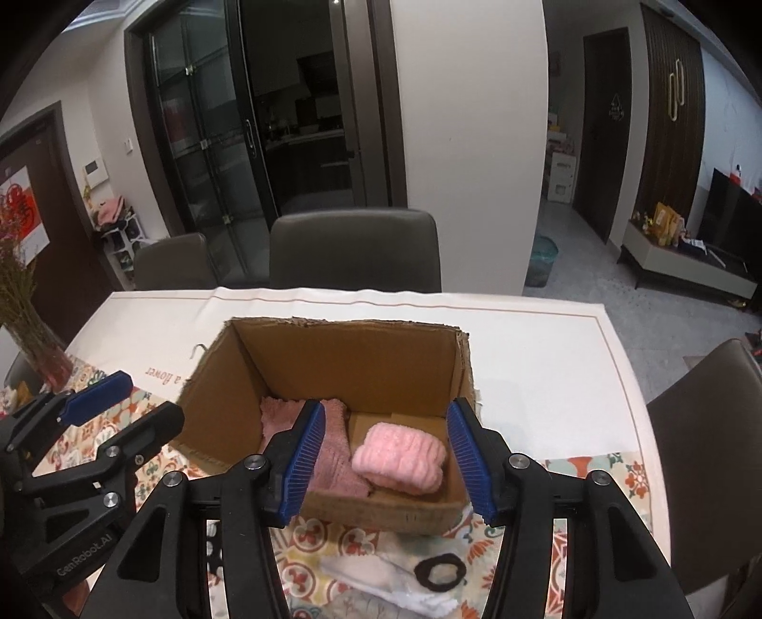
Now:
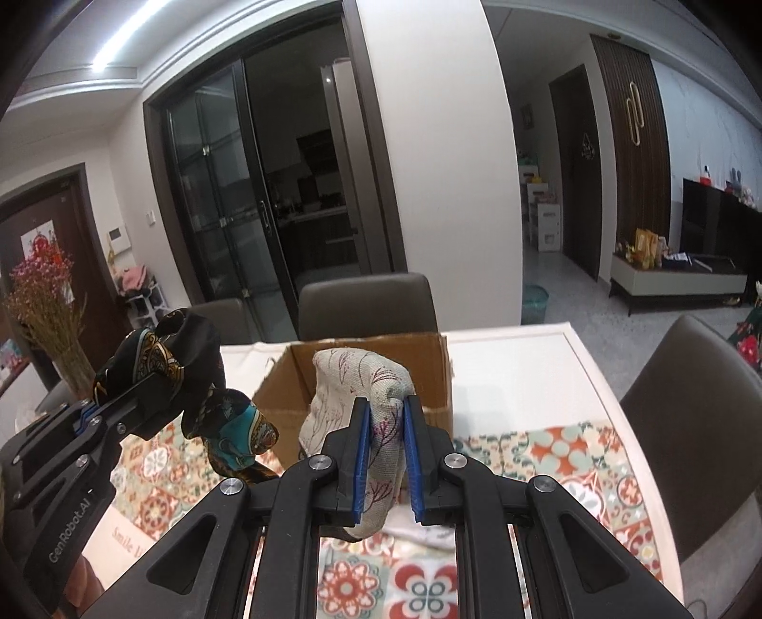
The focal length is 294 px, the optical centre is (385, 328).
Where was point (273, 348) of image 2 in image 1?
[236, 296]
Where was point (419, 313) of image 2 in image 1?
[420, 257]
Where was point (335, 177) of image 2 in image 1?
[335, 100]
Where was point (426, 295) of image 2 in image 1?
[430, 238]
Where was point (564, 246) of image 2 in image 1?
[575, 201]
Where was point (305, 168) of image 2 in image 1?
[305, 89]
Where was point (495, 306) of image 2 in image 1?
[500, 254]
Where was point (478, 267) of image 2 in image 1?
[488, 209]
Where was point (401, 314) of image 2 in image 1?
[397, 261]
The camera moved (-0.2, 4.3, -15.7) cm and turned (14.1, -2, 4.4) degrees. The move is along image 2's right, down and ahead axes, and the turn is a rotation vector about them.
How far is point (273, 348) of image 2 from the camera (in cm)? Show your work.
Same point in image 1: (236, 296)
Lens distortion: too large to triangulate
Depth ≈ 73.8 cm
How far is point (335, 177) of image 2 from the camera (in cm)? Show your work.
Same point in image 1: (335, 100)
Lens distortion: too large to triangulate
Depth ≈ 330.9 cm
